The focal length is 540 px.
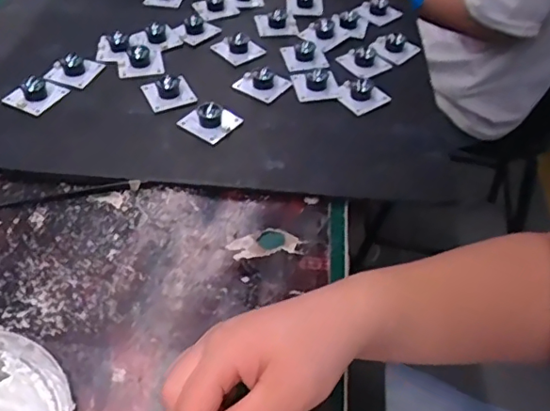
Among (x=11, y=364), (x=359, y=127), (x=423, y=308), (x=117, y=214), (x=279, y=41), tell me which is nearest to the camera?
(x=423, y=308)

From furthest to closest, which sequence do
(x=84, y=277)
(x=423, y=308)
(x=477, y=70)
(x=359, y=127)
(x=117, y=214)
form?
(x=477, y=70)
(x=359, y=127)
(x=117, y=214)
(x=84, y=277)
(x=423, y=308)

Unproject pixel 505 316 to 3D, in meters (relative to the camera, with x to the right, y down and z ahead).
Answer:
(0.145, 0.070, 0.339)

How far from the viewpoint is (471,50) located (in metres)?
0.843

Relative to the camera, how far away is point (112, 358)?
33.9 centimetres

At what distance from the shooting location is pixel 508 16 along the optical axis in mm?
680

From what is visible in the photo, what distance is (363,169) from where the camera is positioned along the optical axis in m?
0.461

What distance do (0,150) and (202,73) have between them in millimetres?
200

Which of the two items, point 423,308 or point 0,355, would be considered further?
point 0,355

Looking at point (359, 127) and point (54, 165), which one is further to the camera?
point (359, 127)

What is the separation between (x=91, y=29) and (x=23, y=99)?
13.5cm

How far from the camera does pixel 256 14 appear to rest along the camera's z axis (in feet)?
2.050

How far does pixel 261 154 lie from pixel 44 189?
17.9 centimetres

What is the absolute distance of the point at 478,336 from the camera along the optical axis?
1.106 feet

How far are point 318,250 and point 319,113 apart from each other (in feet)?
0.529

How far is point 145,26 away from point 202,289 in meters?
0.334

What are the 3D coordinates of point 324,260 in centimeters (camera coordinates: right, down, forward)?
(3.7, 4.1, 39.7)

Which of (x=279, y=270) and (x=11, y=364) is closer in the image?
(x=11, y=364)

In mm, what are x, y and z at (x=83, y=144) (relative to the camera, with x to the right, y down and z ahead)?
(-163, -52, 454)

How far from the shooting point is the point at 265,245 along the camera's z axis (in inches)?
15.94

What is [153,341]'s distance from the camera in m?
0.348

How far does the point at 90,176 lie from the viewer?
1.422 feet
